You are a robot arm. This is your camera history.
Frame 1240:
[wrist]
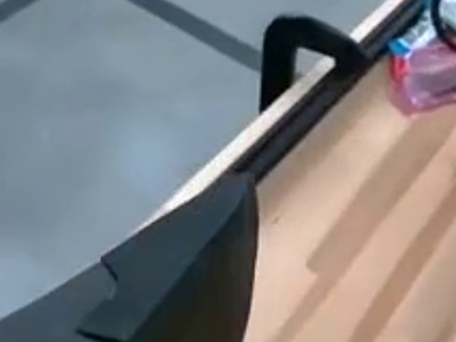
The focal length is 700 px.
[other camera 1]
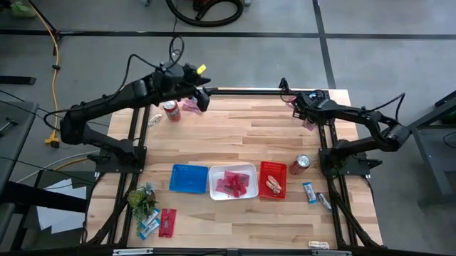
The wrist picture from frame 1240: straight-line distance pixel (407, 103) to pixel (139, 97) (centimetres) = 130.5
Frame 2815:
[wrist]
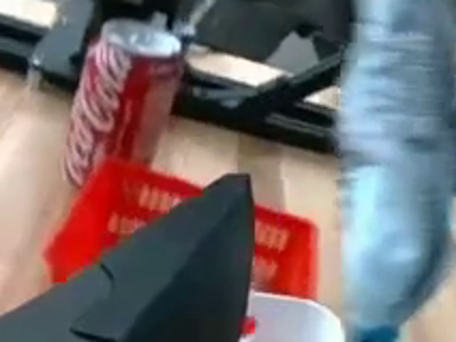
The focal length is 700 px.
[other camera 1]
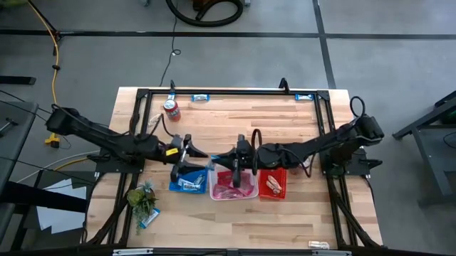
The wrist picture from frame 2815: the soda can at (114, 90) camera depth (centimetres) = 48.4
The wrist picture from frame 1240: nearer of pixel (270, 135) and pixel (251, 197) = pixel (251, 197)
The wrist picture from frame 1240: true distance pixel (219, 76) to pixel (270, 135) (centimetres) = 134.2
